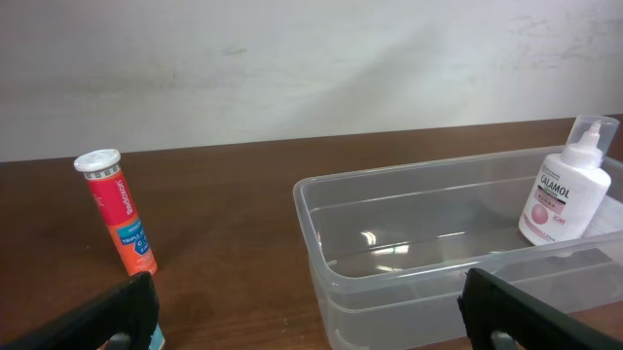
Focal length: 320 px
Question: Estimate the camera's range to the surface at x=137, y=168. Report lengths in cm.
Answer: 54.9

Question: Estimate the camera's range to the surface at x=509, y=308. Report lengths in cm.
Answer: 7.3

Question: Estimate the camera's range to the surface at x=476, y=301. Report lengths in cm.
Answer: 8.7

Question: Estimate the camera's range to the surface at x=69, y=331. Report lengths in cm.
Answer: 6.2

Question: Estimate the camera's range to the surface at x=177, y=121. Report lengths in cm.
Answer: 59.5

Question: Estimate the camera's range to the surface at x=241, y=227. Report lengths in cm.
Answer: 39.8

